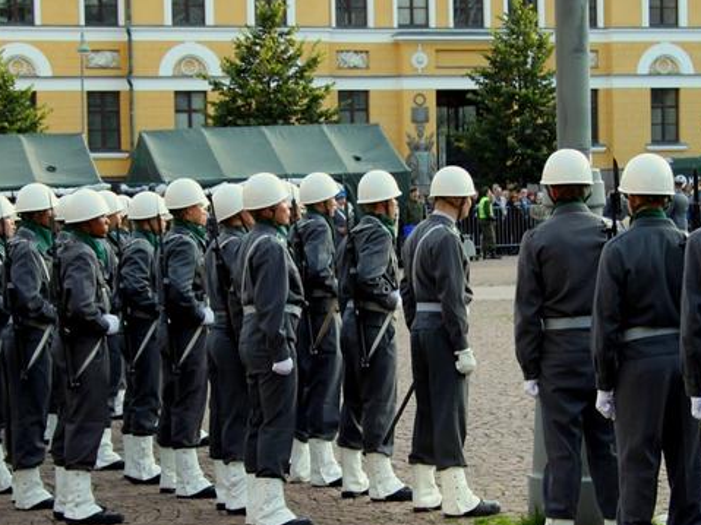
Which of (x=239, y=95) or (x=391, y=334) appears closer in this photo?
(x=391, y=334)

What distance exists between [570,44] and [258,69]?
4300 cm

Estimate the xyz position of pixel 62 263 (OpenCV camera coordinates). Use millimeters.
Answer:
(-2059, 11, 13459)

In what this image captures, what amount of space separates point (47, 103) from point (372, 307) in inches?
1788

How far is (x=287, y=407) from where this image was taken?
41.6ft

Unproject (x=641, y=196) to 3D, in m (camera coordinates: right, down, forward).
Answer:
(1.57, -0.36, 10.03)

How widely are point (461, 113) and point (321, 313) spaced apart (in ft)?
160

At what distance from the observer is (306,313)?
14.2 metres

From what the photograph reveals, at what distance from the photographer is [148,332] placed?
14729mm

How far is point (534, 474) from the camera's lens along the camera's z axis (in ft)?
39.2

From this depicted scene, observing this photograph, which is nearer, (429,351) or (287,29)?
(429,351)

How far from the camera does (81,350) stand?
1338 cm

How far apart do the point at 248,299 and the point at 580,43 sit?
2.91 meters

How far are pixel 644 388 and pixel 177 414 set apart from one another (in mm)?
5488

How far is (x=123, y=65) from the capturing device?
59.1 meters

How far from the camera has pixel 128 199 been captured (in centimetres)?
1879

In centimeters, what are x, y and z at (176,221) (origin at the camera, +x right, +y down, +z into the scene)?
(-142, -33, 1528)

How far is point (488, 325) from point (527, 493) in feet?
56.0

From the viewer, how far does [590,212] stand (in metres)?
10.8

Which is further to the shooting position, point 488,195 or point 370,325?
point 488,195

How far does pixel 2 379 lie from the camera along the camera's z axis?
14930mm
